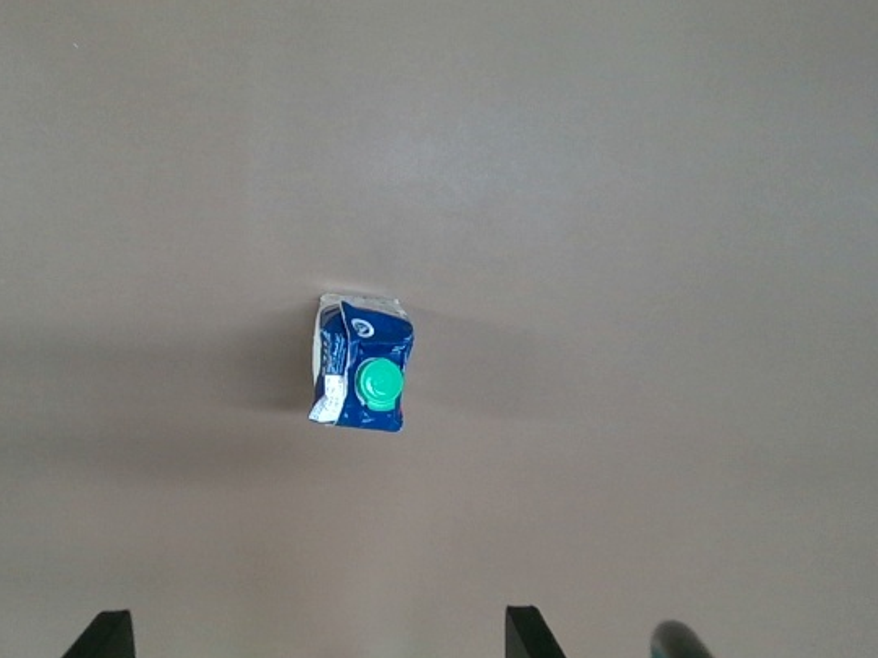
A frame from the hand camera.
[INFO] the blue milk carton at (363, 333) side relative to gripper (left/right): Right
[INFO] fingertip distance (the green cap at (381, 379)): 11 inches
[INFO] fingertip plane to the blue milk carton at (363, 333): 11 inches
